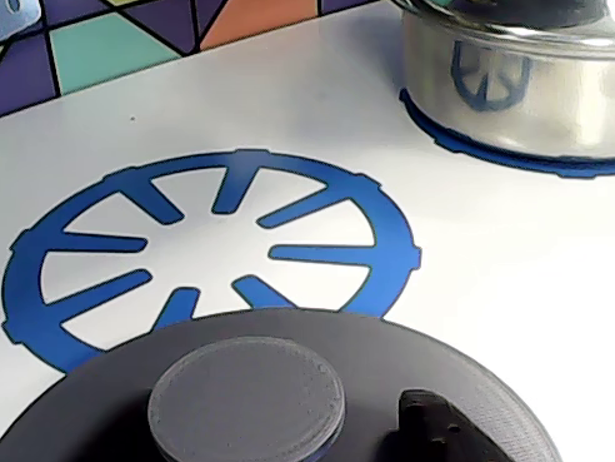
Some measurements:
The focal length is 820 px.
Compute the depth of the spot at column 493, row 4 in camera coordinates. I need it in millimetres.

about 213 mm

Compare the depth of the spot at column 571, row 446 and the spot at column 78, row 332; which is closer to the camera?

the spot at column 571, row 446

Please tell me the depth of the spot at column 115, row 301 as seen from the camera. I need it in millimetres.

about 177 mm

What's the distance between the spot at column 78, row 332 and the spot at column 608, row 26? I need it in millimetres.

about 145 mm

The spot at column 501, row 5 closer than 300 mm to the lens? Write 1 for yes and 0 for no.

1

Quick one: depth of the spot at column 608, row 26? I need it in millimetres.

about 199 mm

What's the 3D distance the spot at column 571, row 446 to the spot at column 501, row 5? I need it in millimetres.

about 125 mm

